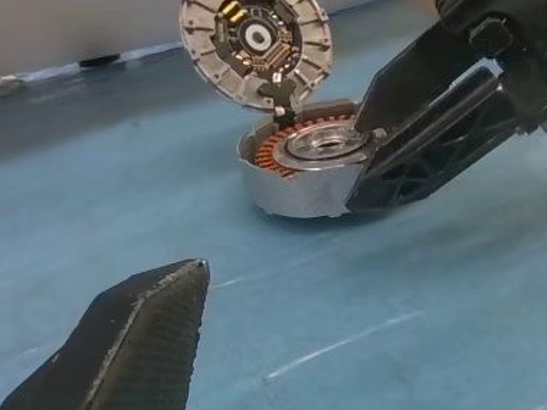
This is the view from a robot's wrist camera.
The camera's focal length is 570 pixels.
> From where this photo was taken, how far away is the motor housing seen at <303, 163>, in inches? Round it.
It's 11 inches away.
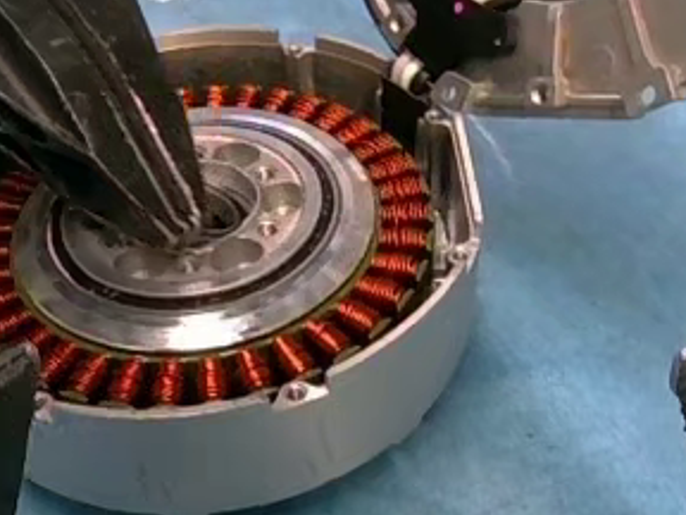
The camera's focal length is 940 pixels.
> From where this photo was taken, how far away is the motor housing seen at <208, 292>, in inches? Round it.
It's 5 inches away.
